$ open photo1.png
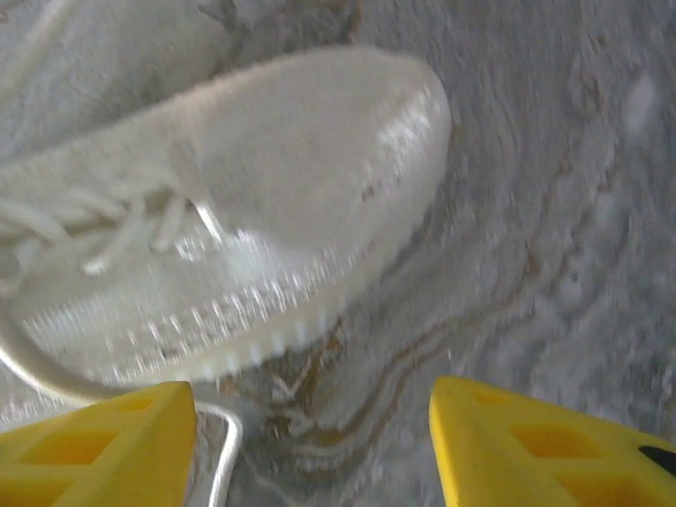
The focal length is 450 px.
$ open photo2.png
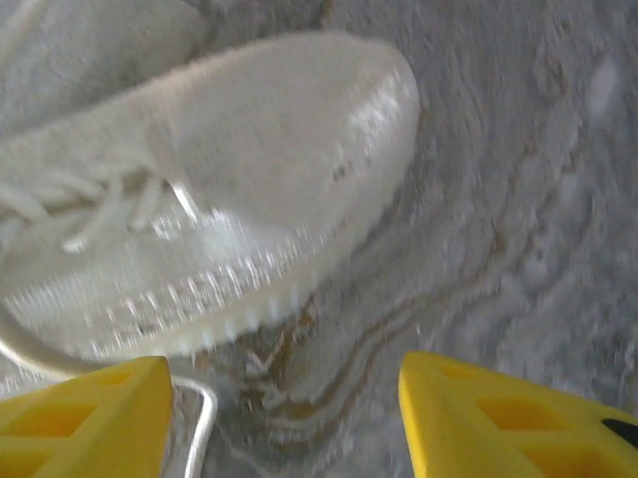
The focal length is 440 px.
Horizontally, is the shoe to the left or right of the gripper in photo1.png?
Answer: Left
